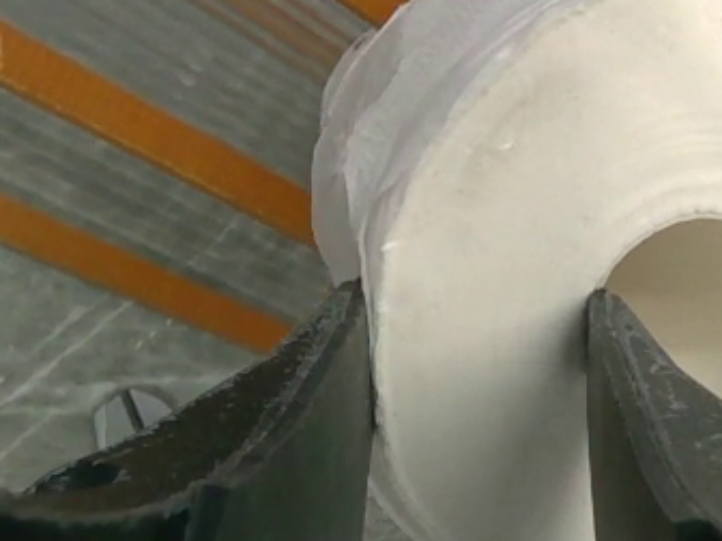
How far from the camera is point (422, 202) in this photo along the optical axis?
0.135 meters

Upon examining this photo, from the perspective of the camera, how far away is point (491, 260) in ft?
0.456

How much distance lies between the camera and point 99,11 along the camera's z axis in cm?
36.5

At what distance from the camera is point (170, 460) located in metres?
0.085

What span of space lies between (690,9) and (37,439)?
457mm

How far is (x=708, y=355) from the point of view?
158mm

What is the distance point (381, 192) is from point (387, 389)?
30 millimetres

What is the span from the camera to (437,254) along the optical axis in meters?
0.138

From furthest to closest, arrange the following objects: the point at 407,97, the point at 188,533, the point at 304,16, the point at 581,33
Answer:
the point at 304,16
the point at 407,97
the point at 581,33
the point at 188,533

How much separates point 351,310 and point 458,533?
0.145 ft

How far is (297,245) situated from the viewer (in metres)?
0.577

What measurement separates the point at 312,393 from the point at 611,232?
0.062 metres

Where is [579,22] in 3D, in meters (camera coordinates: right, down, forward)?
(0.031, -0.036, 0.128)

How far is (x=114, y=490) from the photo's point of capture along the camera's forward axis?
75 millimetres

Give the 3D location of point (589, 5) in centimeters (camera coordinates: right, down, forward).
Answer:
(3.3, -3.8, 12.7)

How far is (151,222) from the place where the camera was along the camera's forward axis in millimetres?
536

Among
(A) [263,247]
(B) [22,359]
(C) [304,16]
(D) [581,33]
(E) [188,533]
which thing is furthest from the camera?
(A) [263,247]

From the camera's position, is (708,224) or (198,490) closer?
(198,490)

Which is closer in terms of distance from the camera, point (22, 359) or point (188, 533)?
point (188, 533)

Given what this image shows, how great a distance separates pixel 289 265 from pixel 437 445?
43.3 centimetres

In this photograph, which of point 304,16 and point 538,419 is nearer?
point 538,419

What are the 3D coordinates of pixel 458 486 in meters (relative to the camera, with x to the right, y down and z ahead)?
(0.016, 0.034, 0.148)

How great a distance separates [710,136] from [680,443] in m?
0.068
